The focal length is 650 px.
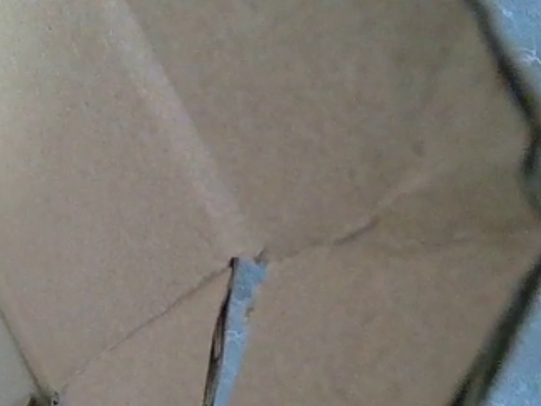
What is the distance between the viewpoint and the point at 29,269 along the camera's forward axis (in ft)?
0.779

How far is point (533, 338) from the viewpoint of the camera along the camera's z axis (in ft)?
0.994

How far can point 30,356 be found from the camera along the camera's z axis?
253 mm

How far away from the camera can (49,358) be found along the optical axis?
24.9 cm

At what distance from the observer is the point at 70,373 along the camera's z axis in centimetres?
24.3

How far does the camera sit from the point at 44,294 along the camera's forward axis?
235 mm

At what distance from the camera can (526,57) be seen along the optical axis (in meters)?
0.334

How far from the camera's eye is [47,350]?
0.808 ft
